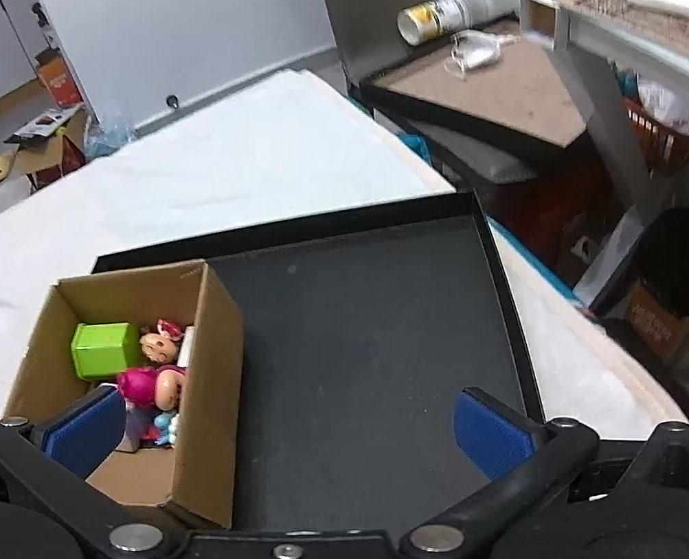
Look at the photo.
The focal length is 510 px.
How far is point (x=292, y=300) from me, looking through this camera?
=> Around 48.9 cm.
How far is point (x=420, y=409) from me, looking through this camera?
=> Around 39.5 cm.
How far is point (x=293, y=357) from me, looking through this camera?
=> Around 44.8 cm.
